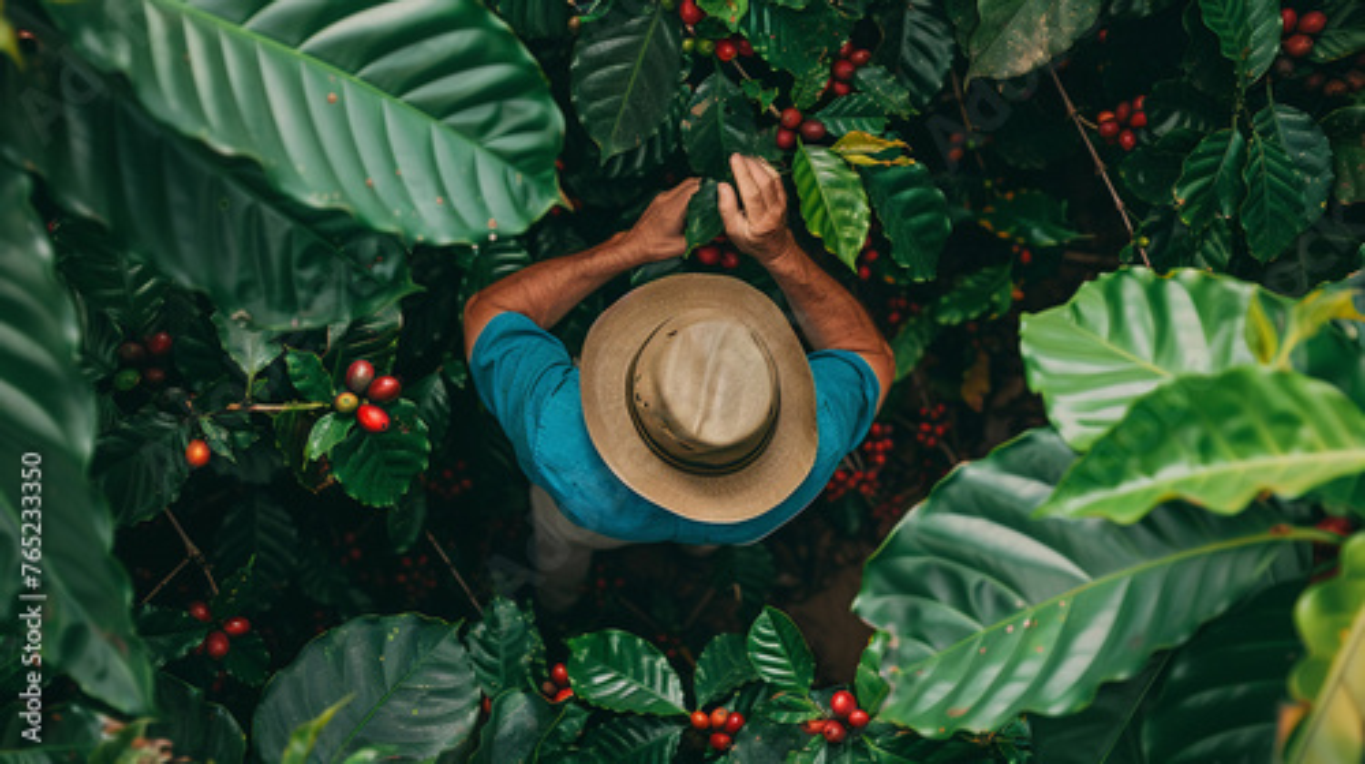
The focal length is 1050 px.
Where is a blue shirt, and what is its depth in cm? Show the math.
Position in the image: (591, 484)
Edges: (481, 397), (842, 457)
Apparent span = √((842 - 481)² + (457 - 397)²) = 366 px
Physical span ≈ 53.3 cm
Depth = focal length × physical span / apparent span = 1050 × 53.3 / 366 = 152.9 cm
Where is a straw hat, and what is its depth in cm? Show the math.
Position in the image: (700, 397)
Edges: (629, 296), (773, 506)
Apparent span = √((773 - 629)² + (506 - 296)²) = 255 px
Physical span ≈ 35.4 cm
Depth = focal length × physical span / apparent span = 1050 × 35.4 / 255 = 145.8 cm
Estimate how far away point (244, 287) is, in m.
1.098
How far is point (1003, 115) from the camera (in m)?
1.934
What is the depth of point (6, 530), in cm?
94.8
